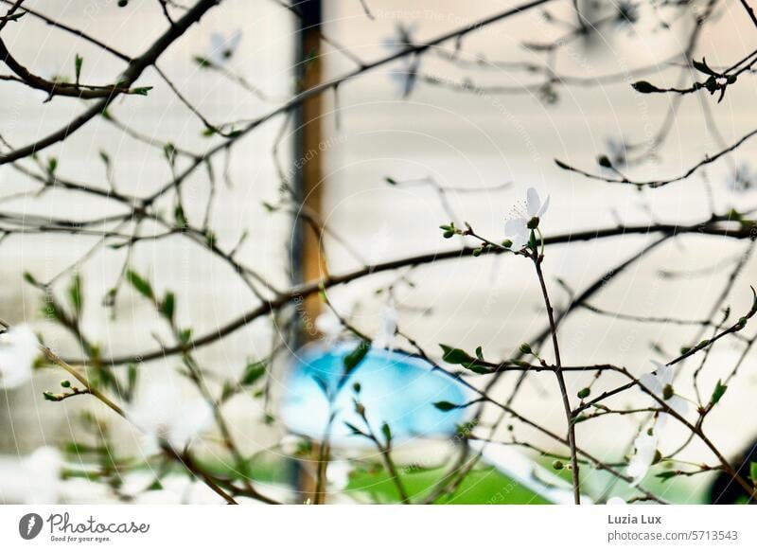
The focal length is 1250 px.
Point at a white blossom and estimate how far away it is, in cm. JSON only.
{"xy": [167, 417], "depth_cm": 35.9}
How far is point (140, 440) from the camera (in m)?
0.357
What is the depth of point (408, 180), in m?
0.364
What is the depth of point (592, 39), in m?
0.361
